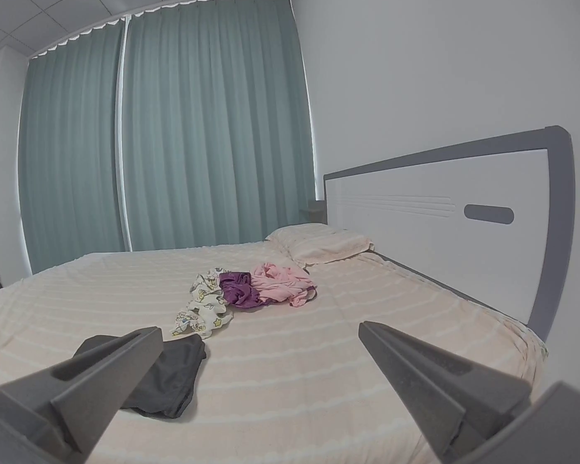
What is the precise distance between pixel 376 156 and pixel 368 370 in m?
0.892

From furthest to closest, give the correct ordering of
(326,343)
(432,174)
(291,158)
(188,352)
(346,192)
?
(291,158)
(346,192)
(432,174)
(326,343)
(188,352)

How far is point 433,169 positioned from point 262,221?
1457 mm

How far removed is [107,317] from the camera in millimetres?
523

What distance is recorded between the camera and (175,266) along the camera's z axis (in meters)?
1.077

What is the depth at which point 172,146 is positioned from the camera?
5.244 feet

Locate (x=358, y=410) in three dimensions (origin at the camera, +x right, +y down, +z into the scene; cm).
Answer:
(12.2, 28.8, 29.2)

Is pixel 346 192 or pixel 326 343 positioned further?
pixel 346 192

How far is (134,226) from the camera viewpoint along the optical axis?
163.8cm

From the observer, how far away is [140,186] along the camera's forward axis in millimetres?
1592

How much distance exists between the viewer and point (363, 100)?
98.1 cm

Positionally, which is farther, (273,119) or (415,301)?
(273,119)

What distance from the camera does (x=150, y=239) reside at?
1.692 m

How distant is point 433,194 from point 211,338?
31.00 inches

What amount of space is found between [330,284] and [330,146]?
3.491ft

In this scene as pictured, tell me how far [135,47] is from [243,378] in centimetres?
267.8

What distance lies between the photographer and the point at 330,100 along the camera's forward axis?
4.463ft

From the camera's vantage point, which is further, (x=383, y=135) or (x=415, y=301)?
(x=383, y=135)

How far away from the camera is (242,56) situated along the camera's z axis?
158.4cm

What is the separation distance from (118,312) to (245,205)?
1381 millimetres

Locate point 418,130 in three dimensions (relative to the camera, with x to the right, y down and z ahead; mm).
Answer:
(472, -351, 677)

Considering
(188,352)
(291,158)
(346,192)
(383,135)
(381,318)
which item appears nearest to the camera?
(188,352)

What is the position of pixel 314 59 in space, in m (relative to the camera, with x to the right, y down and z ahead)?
(0.249, -1.373, 1.446)
